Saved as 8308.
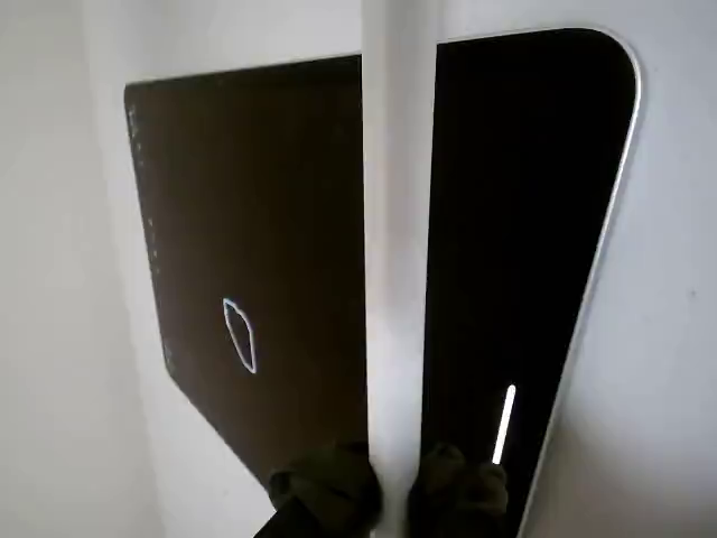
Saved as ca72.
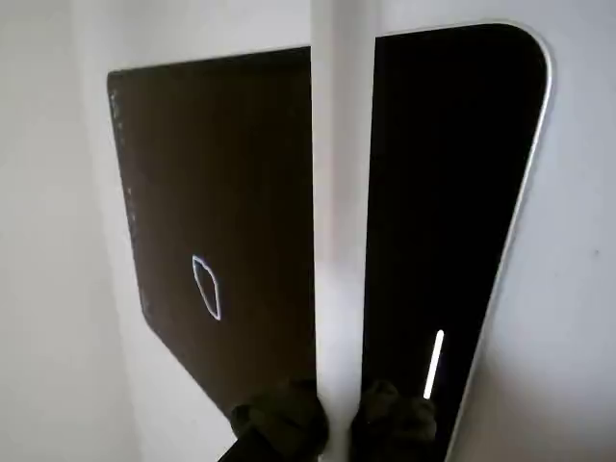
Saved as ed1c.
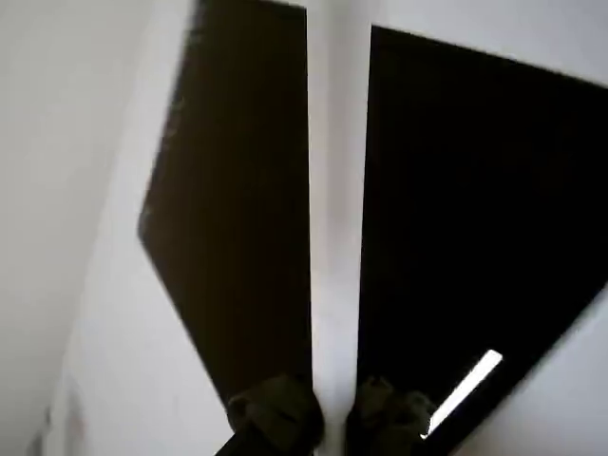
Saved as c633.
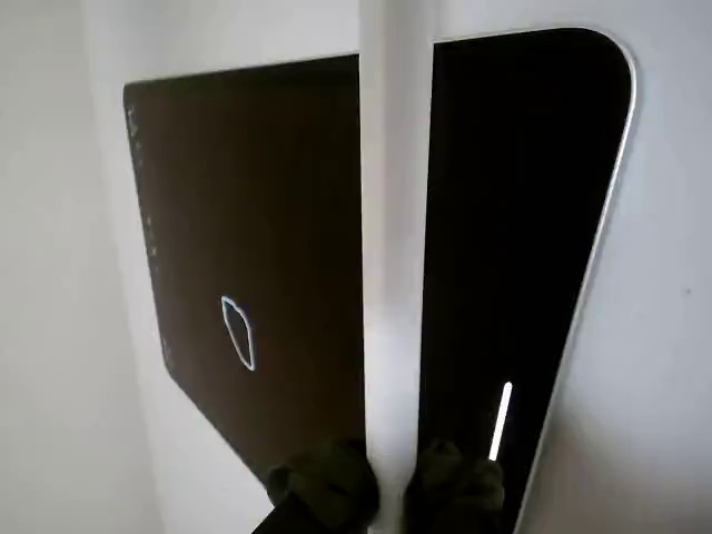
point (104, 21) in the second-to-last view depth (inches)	12
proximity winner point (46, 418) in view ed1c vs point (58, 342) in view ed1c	point (58, 342) in view ed1c
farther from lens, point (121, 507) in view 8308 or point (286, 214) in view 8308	point (121, 507) in view 8308
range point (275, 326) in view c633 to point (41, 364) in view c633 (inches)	13
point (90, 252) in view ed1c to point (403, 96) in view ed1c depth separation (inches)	12
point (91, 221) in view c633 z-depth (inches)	14
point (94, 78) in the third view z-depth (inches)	13
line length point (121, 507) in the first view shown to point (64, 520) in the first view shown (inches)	2
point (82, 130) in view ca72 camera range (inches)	14
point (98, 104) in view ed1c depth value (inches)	13
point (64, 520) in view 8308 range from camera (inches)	17
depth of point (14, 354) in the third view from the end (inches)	15
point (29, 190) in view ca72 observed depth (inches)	13
